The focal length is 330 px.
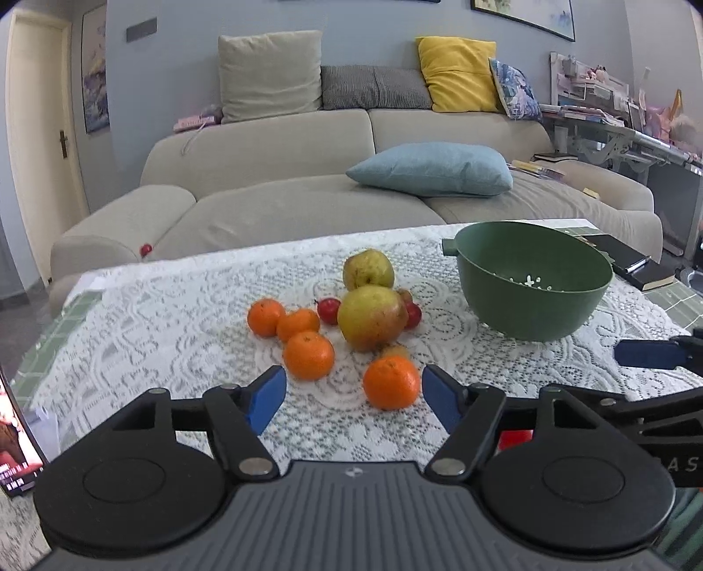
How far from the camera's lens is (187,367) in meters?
0.317

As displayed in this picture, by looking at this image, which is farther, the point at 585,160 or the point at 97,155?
the point at 97,155

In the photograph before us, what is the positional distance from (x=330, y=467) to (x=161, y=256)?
2.420 feet

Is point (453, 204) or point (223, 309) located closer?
point (223, 309)

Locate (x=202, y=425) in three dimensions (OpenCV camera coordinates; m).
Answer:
(-0.046, 0.040, 0.087)

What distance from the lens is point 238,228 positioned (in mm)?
707

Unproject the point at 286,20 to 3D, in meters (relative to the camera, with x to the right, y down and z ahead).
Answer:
(-0.307, -1.247, 1.089)

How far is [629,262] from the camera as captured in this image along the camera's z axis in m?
0.448

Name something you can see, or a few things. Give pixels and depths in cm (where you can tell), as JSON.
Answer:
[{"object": "beige sofa", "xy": [264, 206], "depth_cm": 81.0}, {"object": "green colander bowl", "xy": [532, 259], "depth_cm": 41.8}, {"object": "lit phone screen", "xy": [18, 439]}, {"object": "lace tablecloth", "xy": [176, 316]}]

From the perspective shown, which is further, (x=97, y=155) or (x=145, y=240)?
(x=97, y=155)

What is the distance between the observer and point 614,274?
0.442m

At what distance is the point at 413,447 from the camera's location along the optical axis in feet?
0.756

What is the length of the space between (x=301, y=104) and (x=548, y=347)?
1.323m

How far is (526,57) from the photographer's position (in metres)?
1.309

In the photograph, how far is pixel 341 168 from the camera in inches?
49.18

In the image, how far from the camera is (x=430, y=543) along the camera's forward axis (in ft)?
0.131

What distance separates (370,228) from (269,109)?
90.2 cm

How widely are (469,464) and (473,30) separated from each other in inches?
75.86
